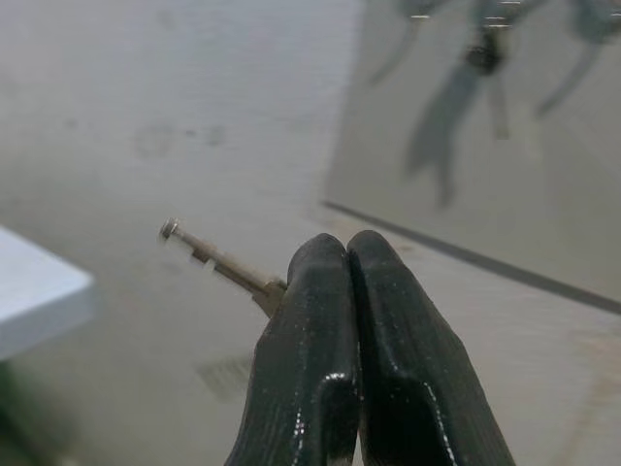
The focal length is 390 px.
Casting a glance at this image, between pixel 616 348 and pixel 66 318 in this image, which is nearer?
pixel 616 348

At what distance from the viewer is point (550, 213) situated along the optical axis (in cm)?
27.1

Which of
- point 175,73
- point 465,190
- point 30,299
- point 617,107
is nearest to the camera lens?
point 617,107

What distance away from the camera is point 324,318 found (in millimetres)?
63

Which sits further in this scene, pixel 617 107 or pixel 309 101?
pixel 309 101

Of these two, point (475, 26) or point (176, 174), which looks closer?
point (475, 26)

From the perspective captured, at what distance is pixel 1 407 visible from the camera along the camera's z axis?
0.914 meters

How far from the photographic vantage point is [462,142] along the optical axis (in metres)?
0.287

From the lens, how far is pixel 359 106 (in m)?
0.323

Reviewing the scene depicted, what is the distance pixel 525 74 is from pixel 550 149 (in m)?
0.052

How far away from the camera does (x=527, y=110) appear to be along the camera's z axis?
262 mm

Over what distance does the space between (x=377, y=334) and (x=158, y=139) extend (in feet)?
1.473

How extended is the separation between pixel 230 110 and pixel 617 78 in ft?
1.020

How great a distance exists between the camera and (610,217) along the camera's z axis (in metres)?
0.255

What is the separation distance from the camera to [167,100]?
17.00 inches

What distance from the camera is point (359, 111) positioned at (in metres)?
0.324

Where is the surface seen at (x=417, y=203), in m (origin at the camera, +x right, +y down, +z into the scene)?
(0.086, -0.021, 0.315)

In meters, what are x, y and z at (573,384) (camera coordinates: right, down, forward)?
(0.196, 0.116, 0.292)

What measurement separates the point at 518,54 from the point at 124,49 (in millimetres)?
408

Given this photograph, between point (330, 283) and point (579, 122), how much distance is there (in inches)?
10.21

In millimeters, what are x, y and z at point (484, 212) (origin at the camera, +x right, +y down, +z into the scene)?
(130, -13, 292)

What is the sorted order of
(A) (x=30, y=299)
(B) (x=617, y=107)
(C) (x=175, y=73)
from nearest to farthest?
(B) (x=617, y=107) → (A) (x=30, y=299) → (C) (x=175, y=73)
